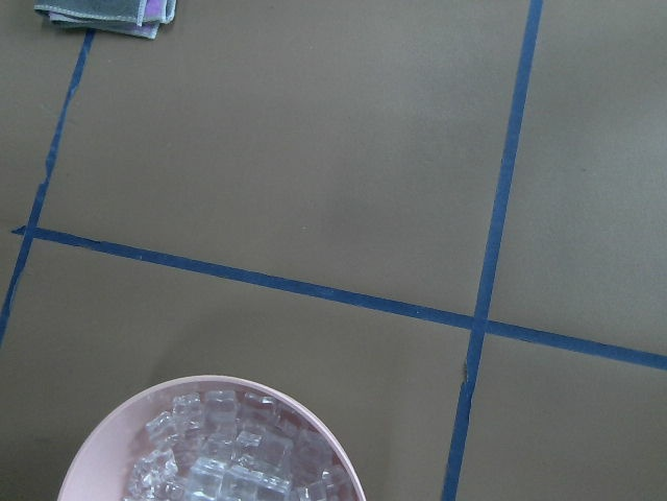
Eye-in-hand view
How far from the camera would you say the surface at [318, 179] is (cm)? Roughly 40.9 centimeters
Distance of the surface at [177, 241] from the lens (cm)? Roughly 41.9 centimeters
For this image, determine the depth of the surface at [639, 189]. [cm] Roughly 37.0 centimeters
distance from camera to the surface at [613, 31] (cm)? Roughly 39.1 centimeters
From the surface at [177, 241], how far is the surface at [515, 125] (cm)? Roughly 30.0 centimeters
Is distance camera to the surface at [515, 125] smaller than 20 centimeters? No
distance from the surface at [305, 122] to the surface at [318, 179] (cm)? Roughly 5.2 centimeters
